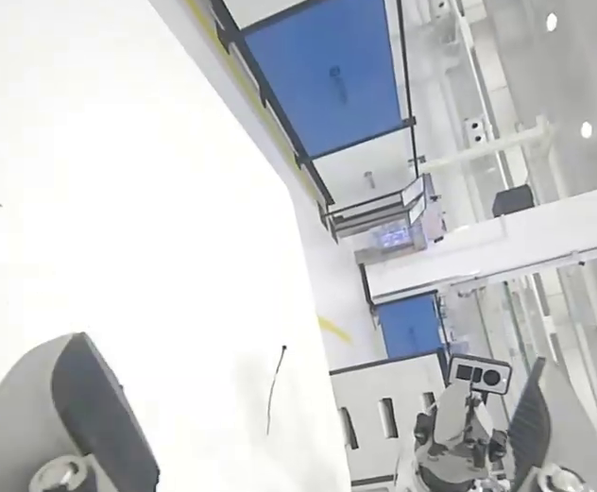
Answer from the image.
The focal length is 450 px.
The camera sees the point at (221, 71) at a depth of 97.4 in.
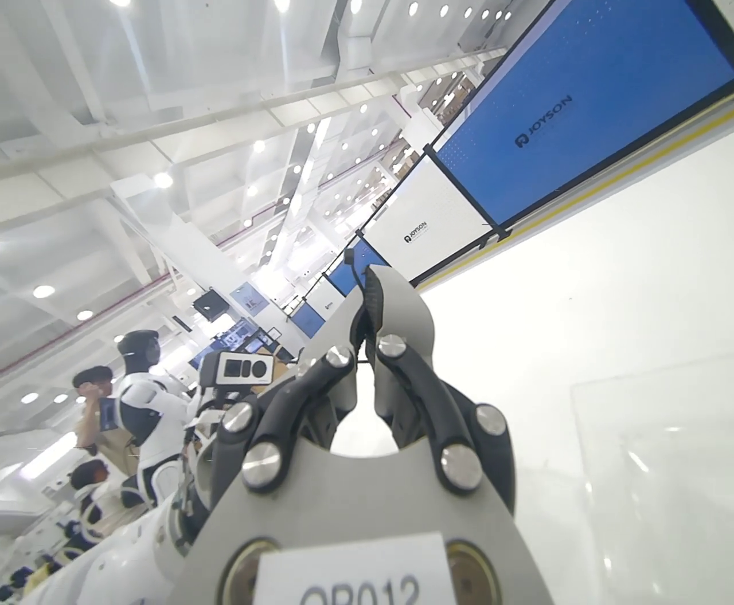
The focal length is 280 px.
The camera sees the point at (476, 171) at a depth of 85.2 in.
